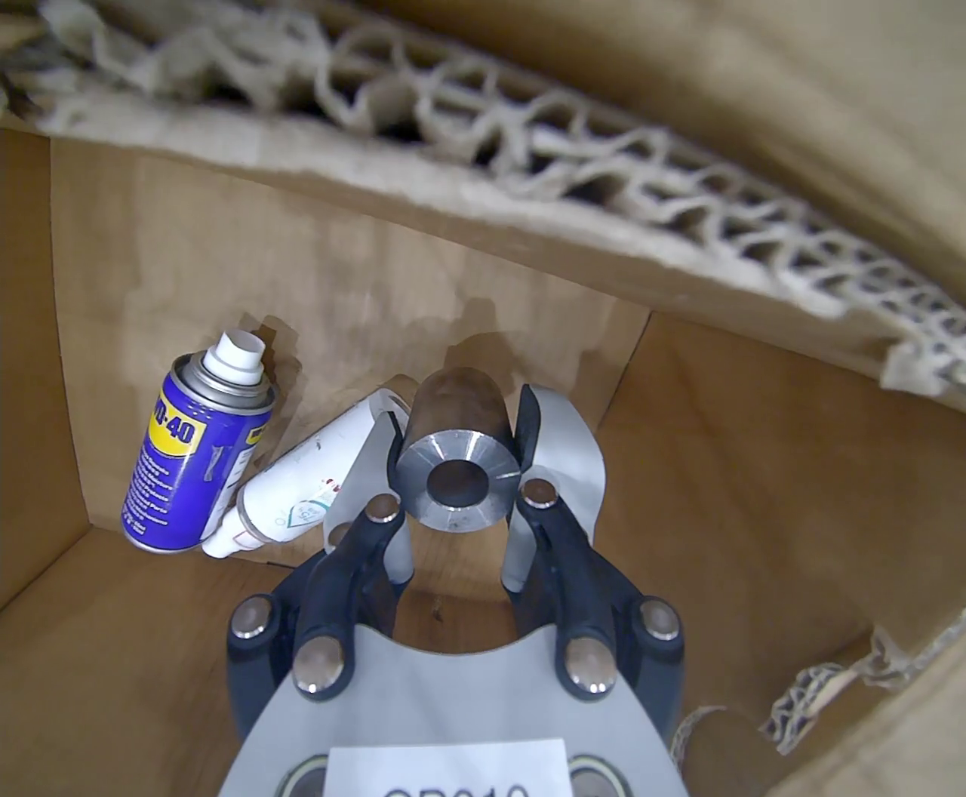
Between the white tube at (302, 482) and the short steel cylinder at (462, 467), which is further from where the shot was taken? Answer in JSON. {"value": "white tube"}
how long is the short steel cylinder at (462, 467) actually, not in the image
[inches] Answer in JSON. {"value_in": 2.1}
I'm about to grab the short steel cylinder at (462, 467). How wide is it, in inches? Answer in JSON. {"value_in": 1.2}
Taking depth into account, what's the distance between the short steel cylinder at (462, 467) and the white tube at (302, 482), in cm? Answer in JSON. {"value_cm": 9.7}
